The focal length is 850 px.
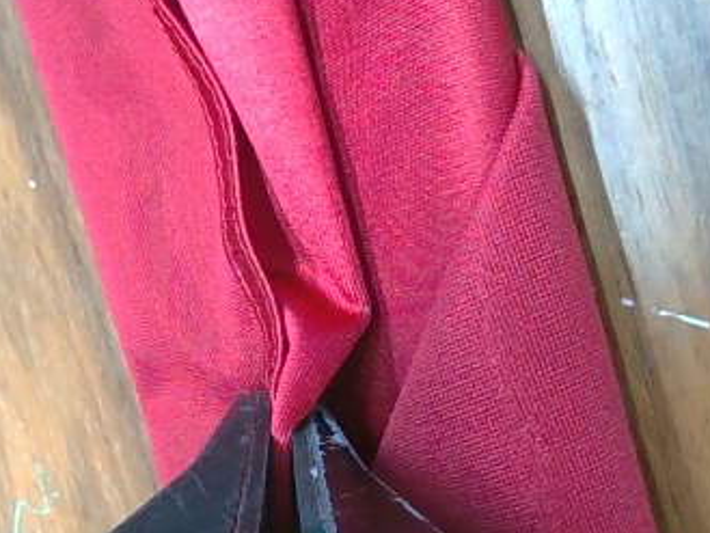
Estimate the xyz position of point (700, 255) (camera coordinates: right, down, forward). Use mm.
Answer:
(46, -1, 117)

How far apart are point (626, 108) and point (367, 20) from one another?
0.040 meters

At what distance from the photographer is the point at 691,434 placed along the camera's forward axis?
0.120 m

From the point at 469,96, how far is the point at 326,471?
5.6cm

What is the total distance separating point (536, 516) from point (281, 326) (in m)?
0.046

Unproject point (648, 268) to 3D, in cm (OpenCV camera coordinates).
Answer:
(4.0, 0.0, 12.0)

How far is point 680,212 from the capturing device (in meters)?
0.117

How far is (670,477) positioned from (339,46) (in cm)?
8.0

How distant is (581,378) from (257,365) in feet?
0.171

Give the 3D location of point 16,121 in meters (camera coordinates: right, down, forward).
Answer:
(-0.076, -0.033, 0.187)

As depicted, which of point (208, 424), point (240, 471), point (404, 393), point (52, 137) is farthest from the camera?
point (52, 137)

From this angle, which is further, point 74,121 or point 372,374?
point 74,121

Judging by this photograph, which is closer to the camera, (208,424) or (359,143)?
(359,143)

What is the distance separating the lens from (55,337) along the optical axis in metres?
0.190

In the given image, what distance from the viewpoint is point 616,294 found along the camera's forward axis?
123mm

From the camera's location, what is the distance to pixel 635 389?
0.123 meters

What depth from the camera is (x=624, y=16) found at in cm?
11.8

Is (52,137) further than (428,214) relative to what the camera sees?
Yes

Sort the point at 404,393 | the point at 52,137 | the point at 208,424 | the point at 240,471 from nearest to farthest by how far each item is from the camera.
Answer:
the point at 240,471 → the point at 404,393 → the point at 208,424 → the point at 52,137

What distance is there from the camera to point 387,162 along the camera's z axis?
130 millimetres

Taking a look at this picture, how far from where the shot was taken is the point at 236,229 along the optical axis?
13.8 cm

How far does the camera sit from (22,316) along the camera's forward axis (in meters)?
0.196
